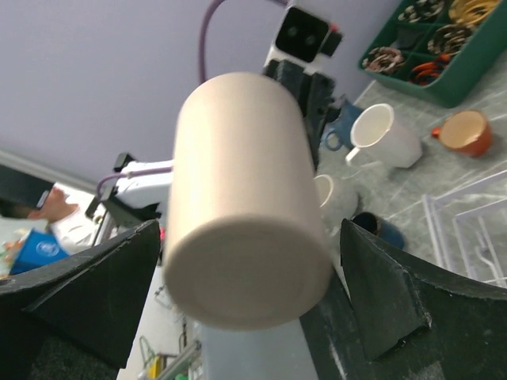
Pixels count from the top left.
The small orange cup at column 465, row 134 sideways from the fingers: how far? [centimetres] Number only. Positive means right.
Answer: 30.2
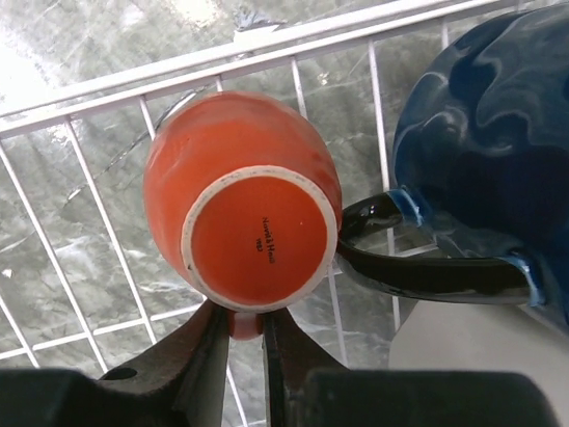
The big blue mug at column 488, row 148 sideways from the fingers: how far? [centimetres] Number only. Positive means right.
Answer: 6.4
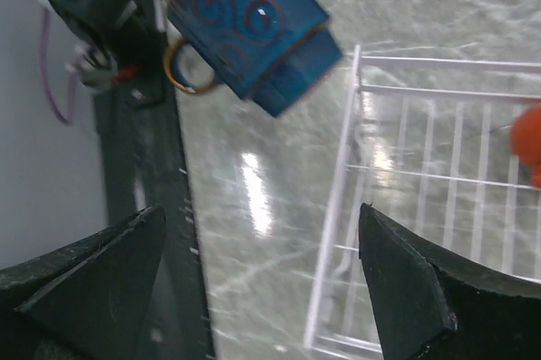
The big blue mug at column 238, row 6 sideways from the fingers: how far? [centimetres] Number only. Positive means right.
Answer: -1.2
